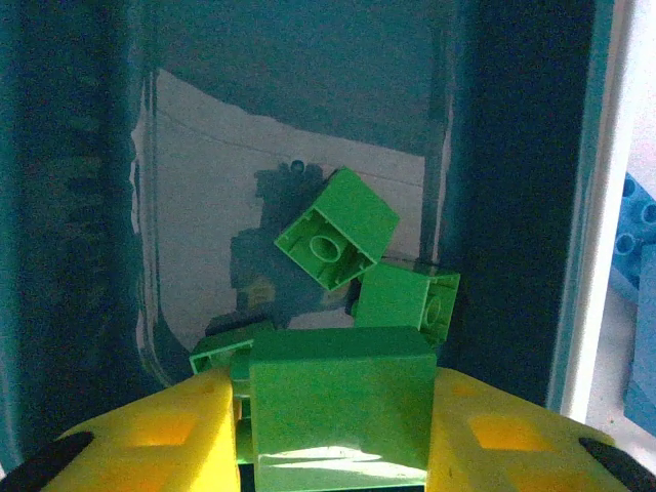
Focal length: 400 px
(1) What's the depth of the green brick at pixel (x=343, y=395) in this frame (millimeters)? No need to be exact. Tell me briefly.
Solution: Roughly 81 mm.
(2) Find the depth of the spot at (x=264, y=378). Give it in millimeters. No need to be exact. Tell me briefly.
Solution: Close to 79 mm.
(3) From where this photo was taken, how far away is the spot at (x=152, y=242) (millimeters)? No need to be exact. Tell me briefly.
Solution: 167 mm or so.
(4) what is distance between the spot at (x=419, y=422) and the green brick at pixel (x=343, y=395)
Give it in millimeters. No need to be exact. Tell me briefly.
Solution: Looks like 16 mm.
